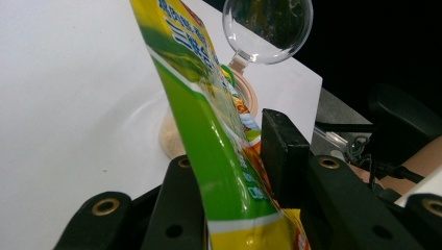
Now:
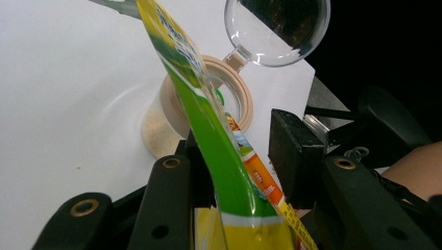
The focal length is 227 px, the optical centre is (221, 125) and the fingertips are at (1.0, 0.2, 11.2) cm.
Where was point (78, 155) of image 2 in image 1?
[105, 160]
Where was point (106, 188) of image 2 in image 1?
[129, 188]
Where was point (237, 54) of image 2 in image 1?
[238, 58]
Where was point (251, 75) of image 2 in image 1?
[259, 83]
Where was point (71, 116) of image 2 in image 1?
[98, 127]
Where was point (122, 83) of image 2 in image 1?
[140, 98]
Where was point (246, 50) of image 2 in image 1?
[245, 53]
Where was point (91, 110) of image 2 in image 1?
[115, 122]
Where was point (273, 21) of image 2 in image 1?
[264, 24]
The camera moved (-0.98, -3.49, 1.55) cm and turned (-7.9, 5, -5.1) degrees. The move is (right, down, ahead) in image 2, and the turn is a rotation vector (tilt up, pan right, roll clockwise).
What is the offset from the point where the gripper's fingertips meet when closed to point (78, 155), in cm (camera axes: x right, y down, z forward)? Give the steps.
In image 1: (105, 160)
Lens distortion: small
Corrected for the turn = (105, 160) rotated by (7.9, -5, 5.1) degrees = (79, 118)
Disparity in y = 118 - 155 = -37 px
Pixels from centre = 118 - 125 = -7 px
Depth = (focal length * move down - pixels from centre * move ahead) / disparity = (227 * (-3.49) - (-7) * 1.55) / (-37) = (-792.23 - (-10.85)) / (-37) = -781.38 / (-37) = 21.1 cm
Right of the camera ~ -13.4 cm
Down from the camera ~ 2.9 cm
Offset = (right, down, depth) - fingertips = (-13.4, 2.9, 21.1) - (1.0, 0.2, 11.2) = (-14.4, 2.7, 9.9) cm
Between the fingers? no
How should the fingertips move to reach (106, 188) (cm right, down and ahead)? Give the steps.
In image 1: (129, 188)
Lens distortion: small
Corrected for the turn = (129, 188) rotated by (7.9, -5, 5.1) degrees = (104, 148)
Disparity in y = 148 - 188 = -40 px
Pixels from centre = 148 - 125 = 23 px
Depth = (focal length * move down - pixels from centre * move ahead) / disparity = (227 * (-3.49) - 23 * 1.55) / (-40) = (-792.23 - 35.65) / (-40) = -827.88 / (-40) = 20.7 cm
Right of the camera = (x - centre x) * depth / focal length = (106 - 221) * 20.7 / 227 = -10.5 cm
Down from the camera = (y - centre y) * depth / focal length = (188 - 125) * 20.7 / 227 = 5.7 cm
Offset = (right, down, depth) - fingertips = (-10.5, 5.7, 20.7) - (1.0, 0.2, 11.2) = (-11.5, 5.5, 9.5) cm
Between the fingers? no
